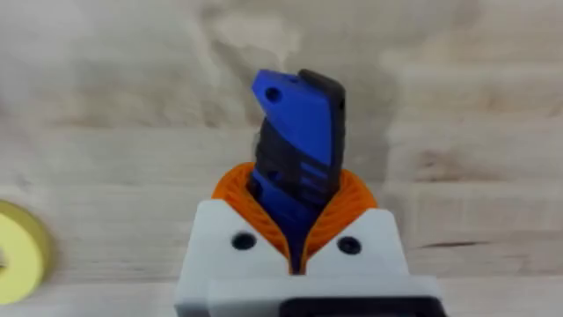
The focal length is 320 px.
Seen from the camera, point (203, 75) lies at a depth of 24.2 cm.
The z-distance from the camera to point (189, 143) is 25.8 cm.
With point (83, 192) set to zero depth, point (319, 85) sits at -9.9 cm.
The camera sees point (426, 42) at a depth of 24.3 cm.
